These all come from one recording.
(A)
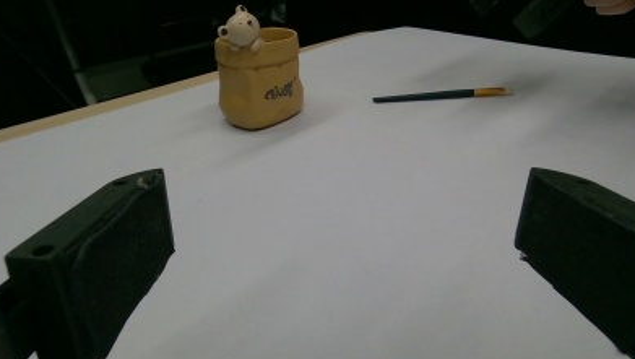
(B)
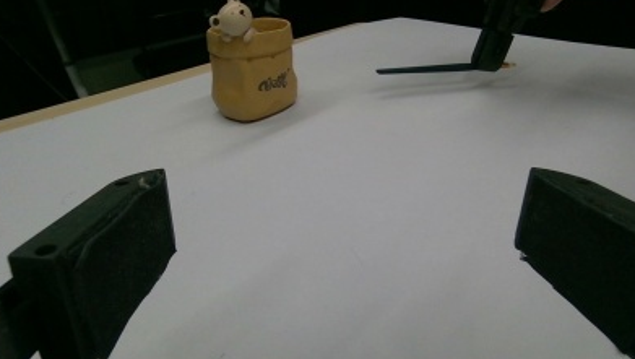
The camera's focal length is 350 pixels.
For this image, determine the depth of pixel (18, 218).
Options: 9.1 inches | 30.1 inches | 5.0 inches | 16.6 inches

9.1 inches

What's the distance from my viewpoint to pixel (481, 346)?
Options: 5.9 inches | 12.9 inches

5.9 inches

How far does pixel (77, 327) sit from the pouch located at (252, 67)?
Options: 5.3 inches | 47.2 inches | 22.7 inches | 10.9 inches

10.9 inches

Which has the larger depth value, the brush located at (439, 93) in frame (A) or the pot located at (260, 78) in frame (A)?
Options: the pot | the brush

the brush

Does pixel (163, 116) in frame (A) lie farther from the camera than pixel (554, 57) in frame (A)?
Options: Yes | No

No

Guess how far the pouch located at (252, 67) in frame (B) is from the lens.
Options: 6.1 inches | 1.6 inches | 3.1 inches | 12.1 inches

12.1 inches

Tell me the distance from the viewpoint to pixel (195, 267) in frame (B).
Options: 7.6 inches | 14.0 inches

7.6 inches

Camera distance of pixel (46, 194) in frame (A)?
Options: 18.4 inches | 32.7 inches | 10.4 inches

10.4 inches

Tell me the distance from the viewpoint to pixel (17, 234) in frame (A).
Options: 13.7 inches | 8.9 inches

8.9 inches

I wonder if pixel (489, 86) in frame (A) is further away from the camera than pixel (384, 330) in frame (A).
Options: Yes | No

Yes

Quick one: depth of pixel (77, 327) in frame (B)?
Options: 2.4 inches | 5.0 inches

2.4 inches

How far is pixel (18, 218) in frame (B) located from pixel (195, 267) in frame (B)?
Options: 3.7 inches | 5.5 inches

5.5 inches

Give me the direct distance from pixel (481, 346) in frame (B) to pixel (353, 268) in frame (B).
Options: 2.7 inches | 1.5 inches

2.7 inches

